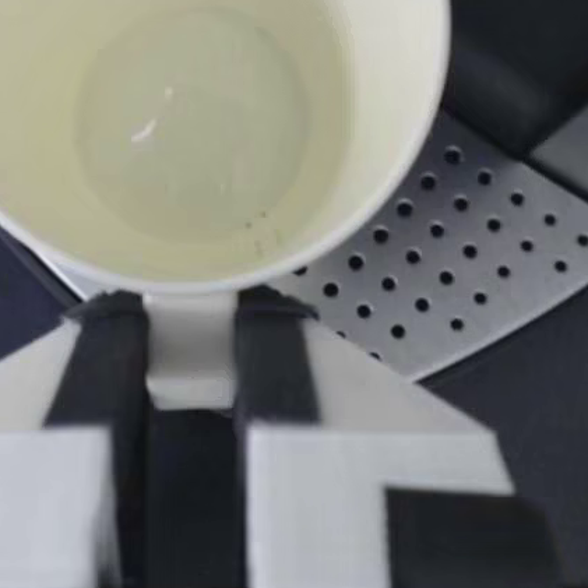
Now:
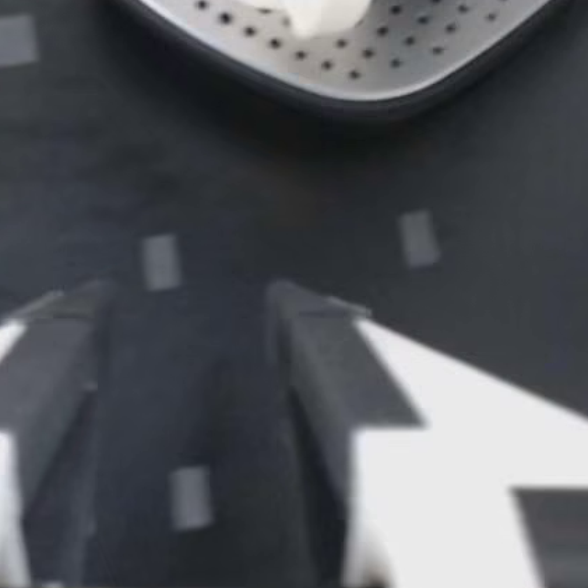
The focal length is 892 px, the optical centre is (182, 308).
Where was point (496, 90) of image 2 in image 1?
[454, 384]
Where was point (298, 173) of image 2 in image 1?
[173, 449]
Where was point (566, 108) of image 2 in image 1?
[539, 427]
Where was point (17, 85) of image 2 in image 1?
out of view
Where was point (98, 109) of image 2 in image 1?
out of view
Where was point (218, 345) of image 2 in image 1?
out of view
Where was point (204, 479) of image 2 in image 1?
out of view
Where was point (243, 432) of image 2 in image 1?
out of view
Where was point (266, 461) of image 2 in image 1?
out of view
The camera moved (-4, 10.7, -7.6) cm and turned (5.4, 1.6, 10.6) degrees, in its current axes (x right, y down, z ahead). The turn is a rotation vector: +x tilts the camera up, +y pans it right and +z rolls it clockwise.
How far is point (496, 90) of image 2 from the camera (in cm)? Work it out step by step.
In image 1: (454, 384)
Lens distortion: small
Without the rotation = (454, 384) rotated by (-5.4, -1.6, -10.6) degrees = (447, 419)
Disparity in y = 419 - 90 = 329 px
Pixels from centre = 419 - 308 = 111 px
Depth = (focal length * move down - pixels from centre * move ahead) / disparity = (892 * 10.7 - 111 * (-7.6)) / 329 = (9544.4 - (-843.6)) / 329 = 10388 / 329 = 31.6 cm
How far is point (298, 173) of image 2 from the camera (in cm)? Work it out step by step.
In image 1: (173, 449)
Lens distortion: small
Without the rotation = (173, 449) rotated by (-5.4, -1.6, -10.6) degrees = (182, 538)
Disparity in y = 538 - 173 = 365 px
Pixels from centre = 538 - 308 = 230 px
Depth = (focal length * move down - pixels from centre * move ahead) / disparity = (892 * 10.7 - 230 * (-7.6)) / 365 = (9544.4 - (-1748)) / 365 = 11292.4 / 365 = 30.9 cm
